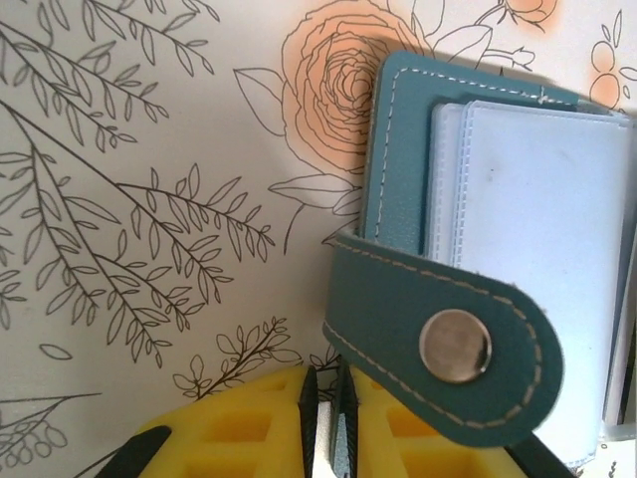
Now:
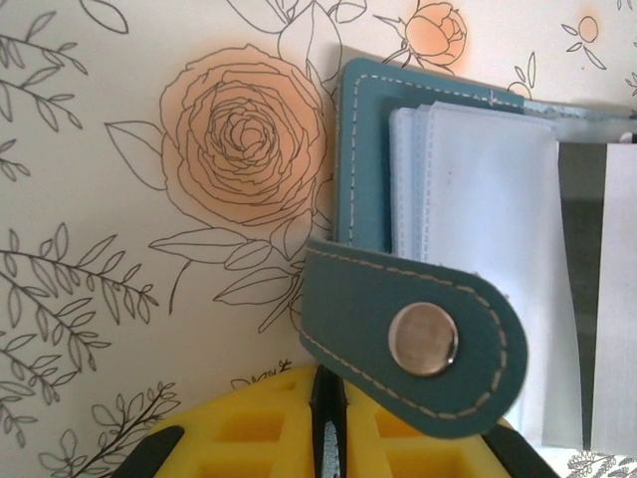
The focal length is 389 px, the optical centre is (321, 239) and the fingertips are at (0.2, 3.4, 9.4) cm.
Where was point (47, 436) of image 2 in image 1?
[179, 359]
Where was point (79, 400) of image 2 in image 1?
[205, 329]
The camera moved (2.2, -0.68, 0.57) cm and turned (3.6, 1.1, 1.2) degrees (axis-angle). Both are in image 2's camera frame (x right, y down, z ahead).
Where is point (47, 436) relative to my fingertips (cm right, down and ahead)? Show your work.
In image 1: (179, 359)
Lens distortion: small
Without the rotation = (179, 359) rotated by (-3.6, -1.1, -1.2) degrees = (170, 390)
Parallax in x = 170 - 47 = 123 px
Pixels from centre = 170 - 321 = -151 px
Depth = (focal length × move right - pixels from centre × move ahead) / parallax = (389 × 2.2 - (-151) × 0.57) / 123 = (855.8 - (-86.07)) / 123 = 941.87 / 123 = 7.7 cm
Right of the camera = (x - centre x) × depth / focal length = (47 - 321) × 7.7 / 389 = -5.4 cm
Down from the camera = (y - centre y) × depth / focal length = (436 - 239) × 7.7 / 389 = 3.9 cm
From the fingertips = (right, down, depth) - fingertips = (-5.4, 3.9, 7.7) - (0.2, 3.4, 9.4) = (-5.6, 0.5, -1.7) cm
Between the fingers? no
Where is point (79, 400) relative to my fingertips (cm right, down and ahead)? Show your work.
In image 1: (205, 329)
Lens distortion: small
Without the rotation = (205, 329) rotated by (-3.6, -1.1, -1.2) degrees = (197, 358)
Parallax in x = 197 - 79 = 118 px
Pixels from centre = 197 - 321 = -124 px
Depth = (focal length × move right - pixels from centre × move ahead) / parallax = (389 × 2.2 - (-124) × 0.57) / 118 = (855.8 - (-70.68)) / 118 = 926.48 / 118 = 7.9 cm
Right of the camera = (x - centre x) × depth / focal length = (79 - 321) × 7.9 / 389 = -4.9 cm
Down from the camera = (y - centre y) × depth / focal length = (400 - 239) × 7.9 / 389 = 3.3 cm
From the fingertips = (right, down, depth) - fingertips = (-4.9, 3.3, 7.9) - (0.2, 3.4, 9.4) = (-5.1, -0.1, -1.5) cm
Between the fingers? no
